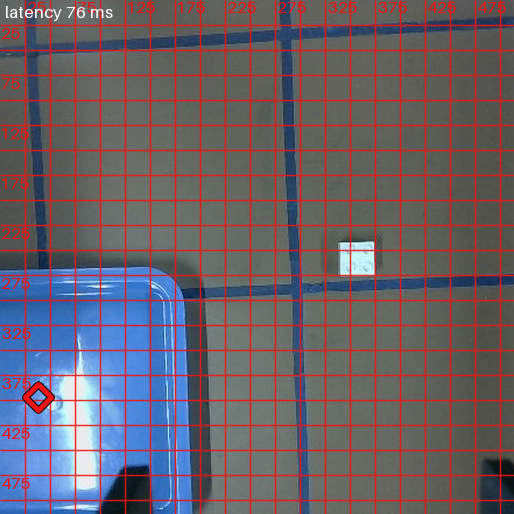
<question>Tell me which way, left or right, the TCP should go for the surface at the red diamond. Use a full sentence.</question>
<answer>In the photo, the surface at the red diamond is found to the left of the gripper.</answer>
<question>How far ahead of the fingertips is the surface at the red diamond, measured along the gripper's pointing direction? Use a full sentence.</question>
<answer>In the pointing direction, the distance still to close between the jaws and the surface at the red diamond is 36.4 cm.</answer>
